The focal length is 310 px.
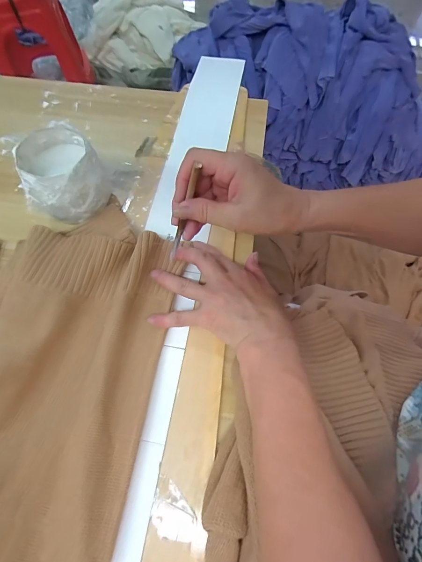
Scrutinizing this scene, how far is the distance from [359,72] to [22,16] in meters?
1.18

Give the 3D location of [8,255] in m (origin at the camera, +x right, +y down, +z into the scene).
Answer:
(-0.242, -0.031, 0.367)

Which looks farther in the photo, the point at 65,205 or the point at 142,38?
the point at 142,38

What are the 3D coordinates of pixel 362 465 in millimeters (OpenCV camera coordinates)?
(132, 161, 268)

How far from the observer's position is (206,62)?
1.680ft

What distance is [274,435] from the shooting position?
0.21 metres

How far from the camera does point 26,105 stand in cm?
47.4

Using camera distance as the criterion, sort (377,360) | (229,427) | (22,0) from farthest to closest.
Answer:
(22,0) → (377,360) → (229,427)

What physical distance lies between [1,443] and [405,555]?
0.31m

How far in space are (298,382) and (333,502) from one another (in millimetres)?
79

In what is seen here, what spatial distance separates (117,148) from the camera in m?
0.44

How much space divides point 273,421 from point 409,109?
124.4 centimetres

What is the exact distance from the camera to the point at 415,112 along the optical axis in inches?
42.45

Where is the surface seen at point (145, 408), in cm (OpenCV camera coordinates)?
(-6.3, 12.2, 29.4)

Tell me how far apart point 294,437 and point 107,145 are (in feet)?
1.41

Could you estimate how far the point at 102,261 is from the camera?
32.8 centimetres

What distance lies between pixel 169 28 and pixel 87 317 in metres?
1.75

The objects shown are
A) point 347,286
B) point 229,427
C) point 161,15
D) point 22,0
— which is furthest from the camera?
point 161,15

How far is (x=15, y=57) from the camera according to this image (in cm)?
142.5

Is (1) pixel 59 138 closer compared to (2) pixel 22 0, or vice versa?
(1) pixel 59 138

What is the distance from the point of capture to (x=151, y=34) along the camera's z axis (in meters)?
1.46

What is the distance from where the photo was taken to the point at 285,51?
0.88 metres

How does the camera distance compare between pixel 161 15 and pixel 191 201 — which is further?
pixel 161 15
